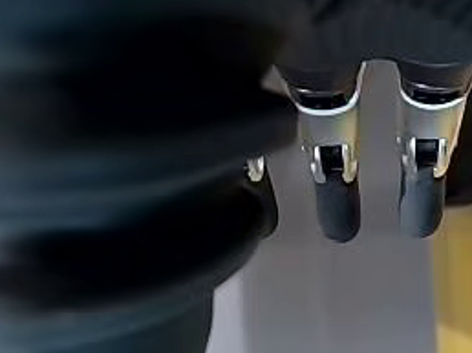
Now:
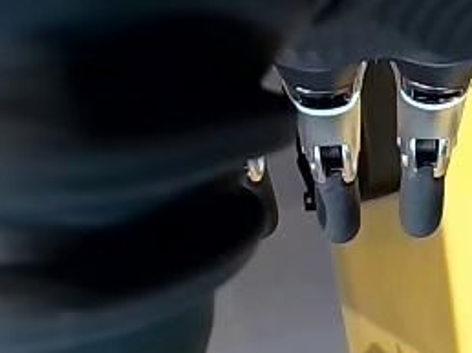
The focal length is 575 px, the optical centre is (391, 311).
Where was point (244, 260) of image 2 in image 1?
on the gripper
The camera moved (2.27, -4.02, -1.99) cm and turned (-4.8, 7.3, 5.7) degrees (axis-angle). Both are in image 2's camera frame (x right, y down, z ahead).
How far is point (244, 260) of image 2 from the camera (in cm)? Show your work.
In image 1: it moves with the camera, so can't triangulate
Depth by eye: about 6.3 cm
